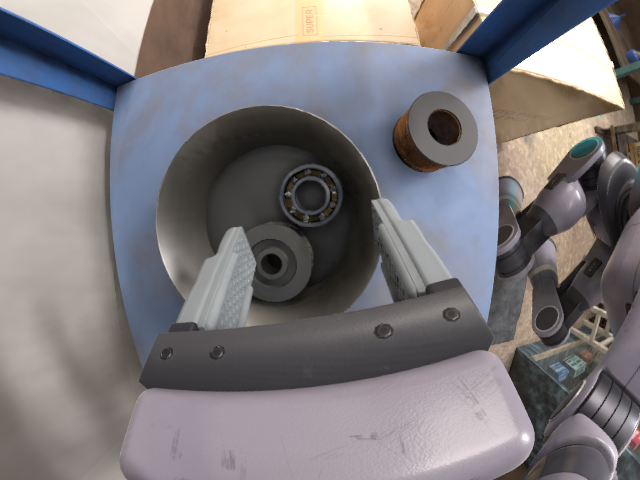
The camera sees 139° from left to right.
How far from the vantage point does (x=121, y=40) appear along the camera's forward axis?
0.730ft

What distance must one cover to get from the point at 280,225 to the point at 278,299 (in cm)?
6.2

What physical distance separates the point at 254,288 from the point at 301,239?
0.059m

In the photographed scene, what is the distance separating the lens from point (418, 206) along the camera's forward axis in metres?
0.226

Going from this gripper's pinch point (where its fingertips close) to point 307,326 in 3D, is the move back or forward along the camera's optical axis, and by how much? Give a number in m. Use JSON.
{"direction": "back", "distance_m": 0.088}

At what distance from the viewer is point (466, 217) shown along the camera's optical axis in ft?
0.740

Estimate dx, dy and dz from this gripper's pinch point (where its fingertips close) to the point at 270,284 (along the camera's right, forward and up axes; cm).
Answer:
(-3.6, 6.4, -4.1)

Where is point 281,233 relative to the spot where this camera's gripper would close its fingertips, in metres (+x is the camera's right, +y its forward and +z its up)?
(-0.025, 0.055, 0.001)

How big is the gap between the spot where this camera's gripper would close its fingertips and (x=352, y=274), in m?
0.064

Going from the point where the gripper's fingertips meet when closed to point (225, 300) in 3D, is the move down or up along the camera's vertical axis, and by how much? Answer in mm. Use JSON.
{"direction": "down", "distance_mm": 30}

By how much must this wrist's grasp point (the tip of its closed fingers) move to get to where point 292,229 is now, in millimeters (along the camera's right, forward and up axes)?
(-16, 58, 5)

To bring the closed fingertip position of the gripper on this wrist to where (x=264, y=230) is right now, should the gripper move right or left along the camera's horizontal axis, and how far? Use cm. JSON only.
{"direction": "left", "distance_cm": 3.9}

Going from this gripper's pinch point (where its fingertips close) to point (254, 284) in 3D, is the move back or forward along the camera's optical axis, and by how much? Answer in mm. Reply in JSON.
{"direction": "forward", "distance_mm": 62}

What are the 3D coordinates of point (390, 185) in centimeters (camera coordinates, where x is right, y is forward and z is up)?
(6.3, 22.5, 4.8)

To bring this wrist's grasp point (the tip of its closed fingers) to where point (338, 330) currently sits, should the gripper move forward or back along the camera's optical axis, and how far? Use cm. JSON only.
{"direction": "back", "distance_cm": 9.1}

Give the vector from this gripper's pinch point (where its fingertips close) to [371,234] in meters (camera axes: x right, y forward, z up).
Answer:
(0.043, 0.033, 0.000)

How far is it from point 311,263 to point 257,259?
0.045 meters

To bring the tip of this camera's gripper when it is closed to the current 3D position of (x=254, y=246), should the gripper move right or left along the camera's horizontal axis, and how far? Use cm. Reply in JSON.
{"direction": "left", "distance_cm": 4.8}

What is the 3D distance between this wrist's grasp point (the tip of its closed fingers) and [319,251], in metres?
0.081

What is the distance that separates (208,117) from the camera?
0.221m
